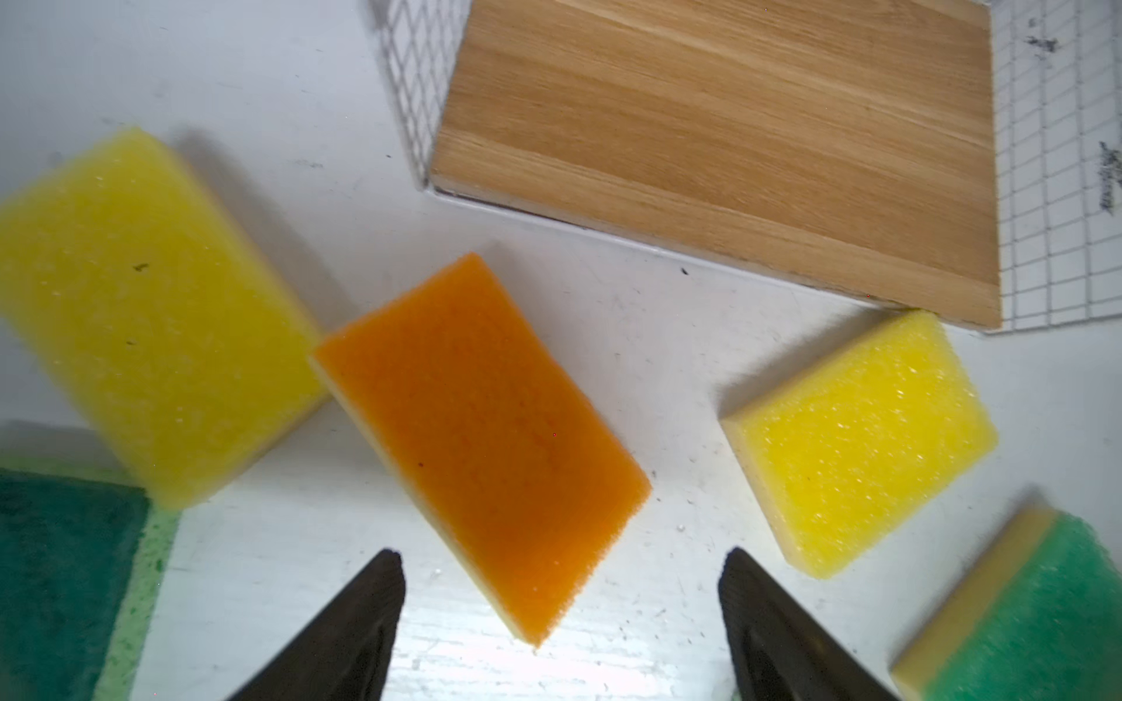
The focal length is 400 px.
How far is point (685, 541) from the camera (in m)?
0.18
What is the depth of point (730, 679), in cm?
17.0
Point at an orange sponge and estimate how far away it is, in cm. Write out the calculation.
Position in the image: (477, 419)
Edge pixels: (417, 504), (574, 385)
Apparent span = sqrt((574 - 417)^2 + (504 - 385)^2) = 197 px
Real span: about 6.7 cm
Distance from the camera = focal length * real span / apparent span = 400 * 6.7 / 197 = 13.6 cm
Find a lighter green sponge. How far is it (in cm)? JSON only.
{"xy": [1022, 638], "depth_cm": 17.3}
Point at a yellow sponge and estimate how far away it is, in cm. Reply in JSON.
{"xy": [866, 434], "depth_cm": 17.5}
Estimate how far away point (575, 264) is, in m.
0.19
